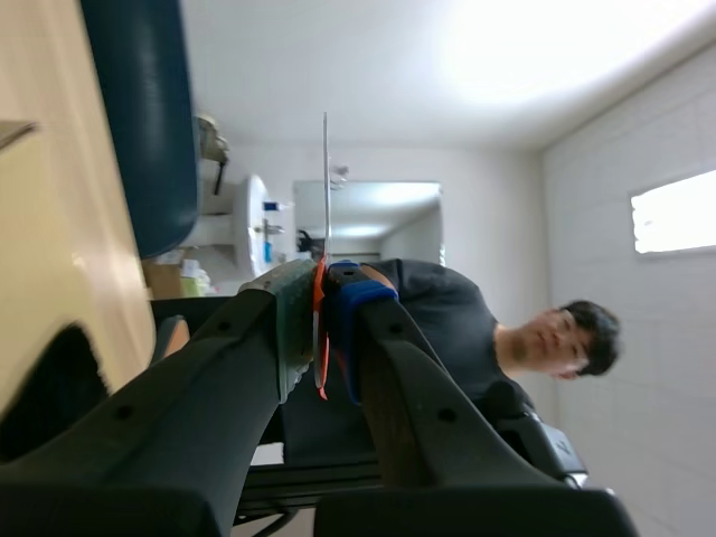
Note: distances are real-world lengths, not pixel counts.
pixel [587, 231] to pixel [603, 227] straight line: 0.4 feet
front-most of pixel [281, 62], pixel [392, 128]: pixel [281, 62]
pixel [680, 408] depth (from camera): 6.0 feet
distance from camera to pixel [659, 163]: 6.2 feet
